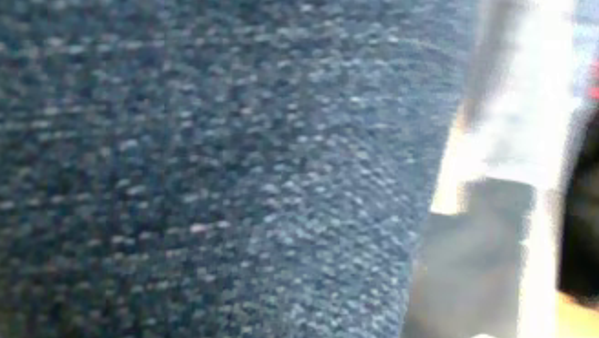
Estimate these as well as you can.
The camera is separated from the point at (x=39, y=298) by 5.9 cm.
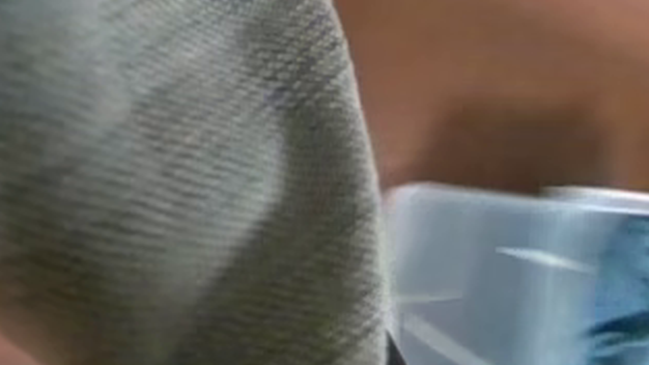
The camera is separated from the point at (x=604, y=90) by 51.4 cm.
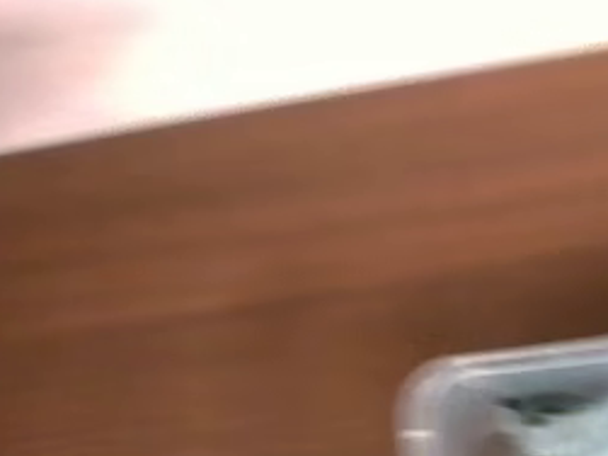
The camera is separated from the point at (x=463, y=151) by 54.2 cm.
